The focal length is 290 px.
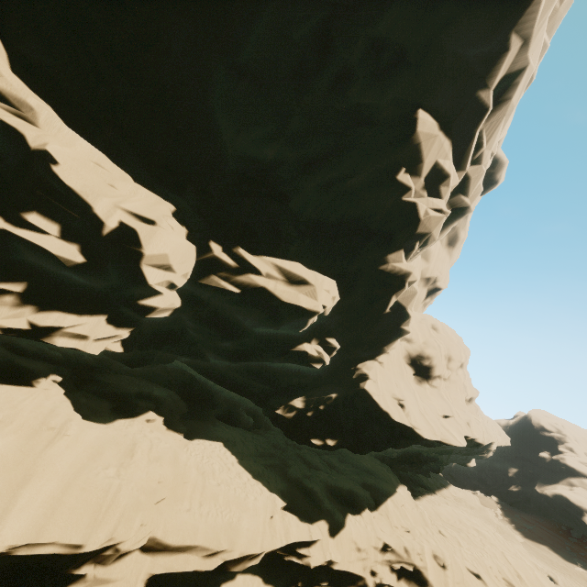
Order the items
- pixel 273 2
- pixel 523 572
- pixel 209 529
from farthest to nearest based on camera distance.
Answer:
1. pixel 523 572
2. pixel 273 2
3. pixel 209 529

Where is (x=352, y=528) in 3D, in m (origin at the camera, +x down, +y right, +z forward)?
(12.14, 3.05, 15.14)

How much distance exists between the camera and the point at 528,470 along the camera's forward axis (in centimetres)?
5741

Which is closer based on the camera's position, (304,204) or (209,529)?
(209,529)

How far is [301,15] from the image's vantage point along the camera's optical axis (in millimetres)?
12875

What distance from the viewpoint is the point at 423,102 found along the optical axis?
1558 cm

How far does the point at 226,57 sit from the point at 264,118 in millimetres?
2869

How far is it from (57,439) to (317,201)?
15302 mm

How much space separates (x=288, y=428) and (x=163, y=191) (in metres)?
14.7

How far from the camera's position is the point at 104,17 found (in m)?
10.3

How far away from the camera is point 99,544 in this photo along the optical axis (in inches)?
321

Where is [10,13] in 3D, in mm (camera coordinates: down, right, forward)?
(-7615, -7690, 7977)

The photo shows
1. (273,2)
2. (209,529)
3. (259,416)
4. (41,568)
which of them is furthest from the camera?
(259,416)

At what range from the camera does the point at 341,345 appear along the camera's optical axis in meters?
20.8

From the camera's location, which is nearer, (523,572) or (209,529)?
(209,529)

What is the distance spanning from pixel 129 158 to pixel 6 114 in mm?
3941

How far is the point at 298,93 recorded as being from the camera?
1384 centimetres

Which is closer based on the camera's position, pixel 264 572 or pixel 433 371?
pixel 264 572

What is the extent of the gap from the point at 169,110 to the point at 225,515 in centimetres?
1766

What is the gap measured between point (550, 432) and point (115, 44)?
89706mm

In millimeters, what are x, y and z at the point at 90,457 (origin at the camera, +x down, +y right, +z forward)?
(5548, -6884, 9945)

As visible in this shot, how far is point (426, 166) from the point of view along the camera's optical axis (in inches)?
645

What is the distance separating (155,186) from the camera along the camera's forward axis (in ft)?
41.0
